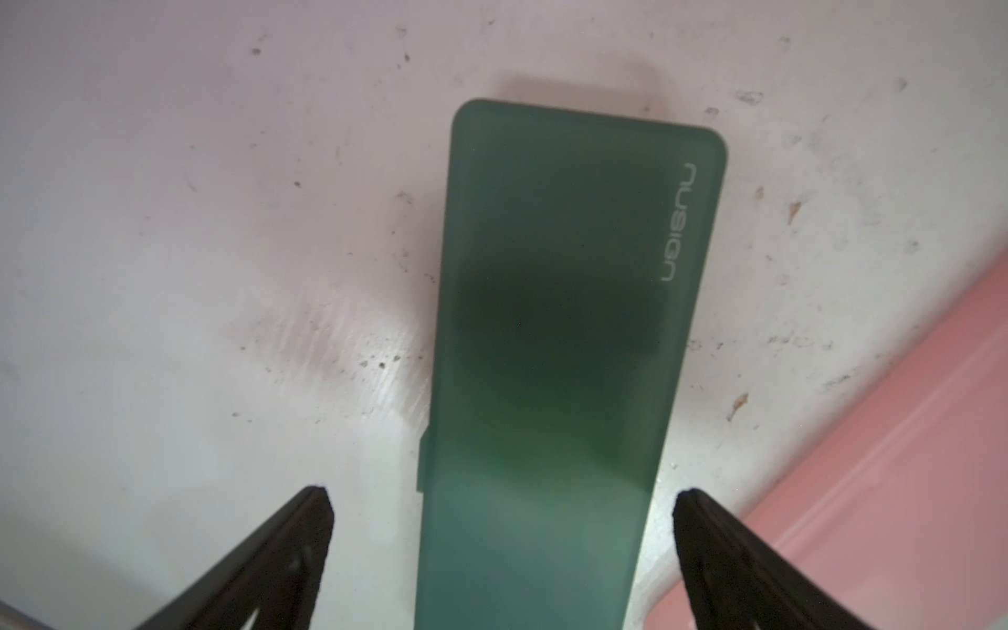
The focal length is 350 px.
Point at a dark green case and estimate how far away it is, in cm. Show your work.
Pixel: (579, 215)
Opposite edges: (435, 363), (675, 387)
Size in pixels = sqrt((675 - 435)**2 + (387 - 363)**2) = 241 px
True size ~ 6.8 cm
Depth = focal length * true size / size in pixels = 350 * 6.8 / 241 = 9.9 cm
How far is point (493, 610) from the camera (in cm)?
11.7
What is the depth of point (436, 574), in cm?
11.4
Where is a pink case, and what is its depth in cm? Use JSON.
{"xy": [887, 517], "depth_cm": 13.0}
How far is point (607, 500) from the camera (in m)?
0.106
